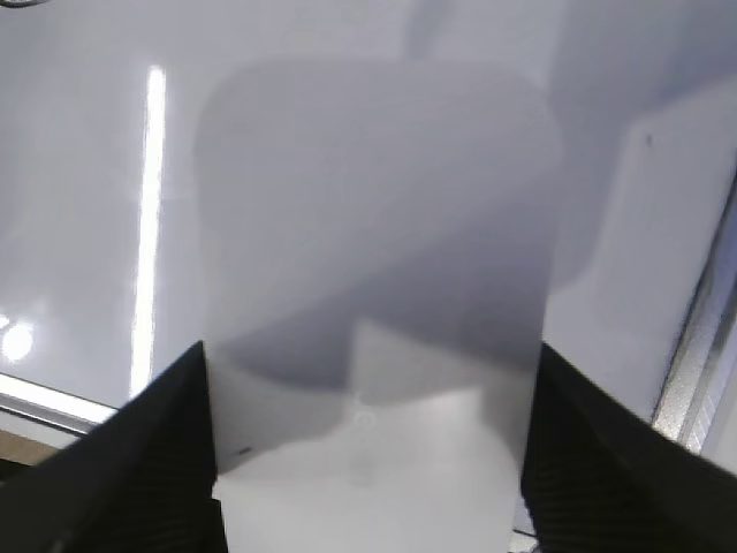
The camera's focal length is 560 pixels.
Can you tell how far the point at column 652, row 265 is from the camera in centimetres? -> Approx. 19.1 centimetres.
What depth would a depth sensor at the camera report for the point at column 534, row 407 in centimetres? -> Approx. 10.2 centimetres.
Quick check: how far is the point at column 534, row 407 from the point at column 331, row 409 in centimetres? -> Approx. 3.7 centimetres.
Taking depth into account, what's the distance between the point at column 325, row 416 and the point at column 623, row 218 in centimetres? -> Approx. 13.3 centimetres.
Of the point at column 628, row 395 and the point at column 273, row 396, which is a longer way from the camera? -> The point at column 628, row 395.
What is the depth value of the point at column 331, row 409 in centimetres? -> Approx. 10.4 centimetres.
